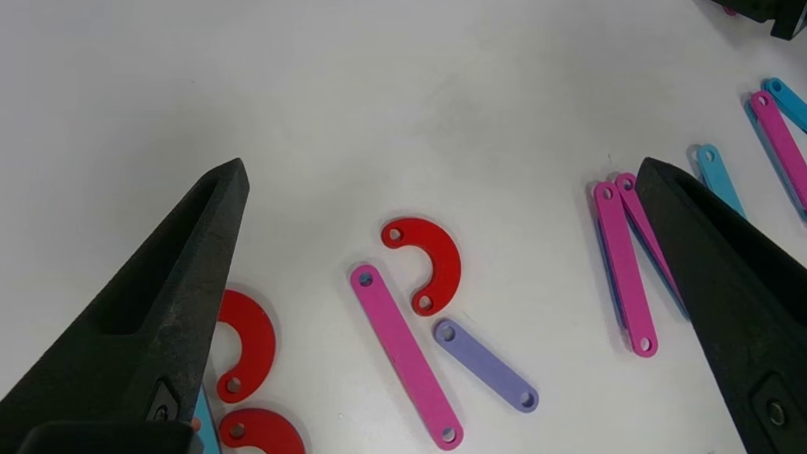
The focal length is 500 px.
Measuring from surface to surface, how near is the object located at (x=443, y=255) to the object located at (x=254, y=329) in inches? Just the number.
4
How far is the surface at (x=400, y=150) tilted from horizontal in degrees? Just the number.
0
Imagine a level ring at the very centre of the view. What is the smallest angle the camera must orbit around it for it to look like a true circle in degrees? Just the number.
14
